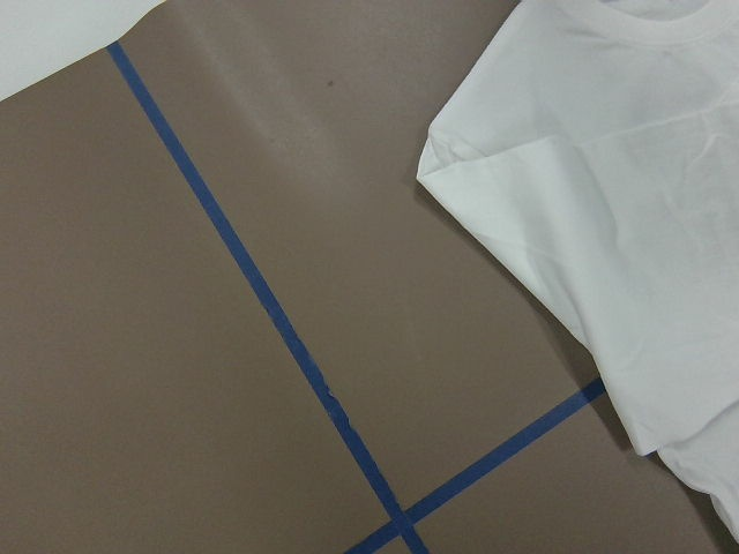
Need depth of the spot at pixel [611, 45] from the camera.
41.1 cm or so.
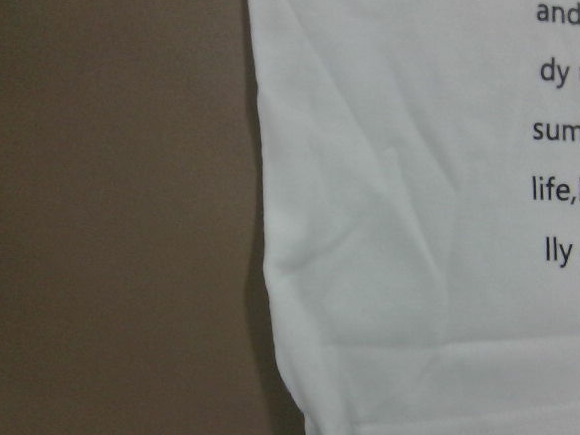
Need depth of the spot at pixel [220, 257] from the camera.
15.2 cm or so.
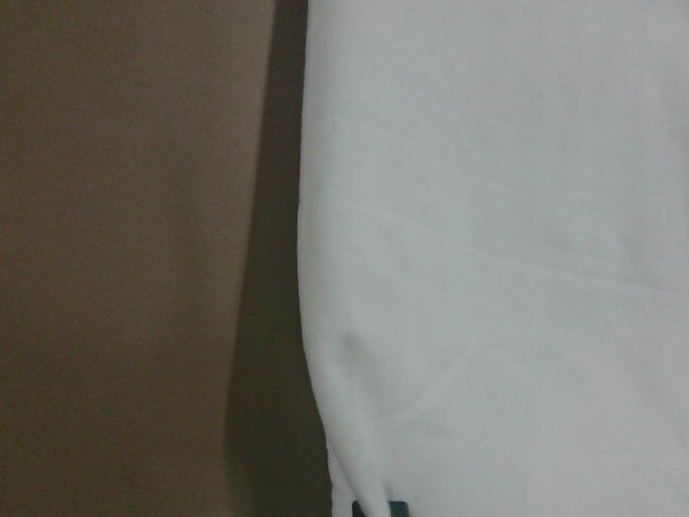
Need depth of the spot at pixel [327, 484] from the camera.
16.6 cm or so.
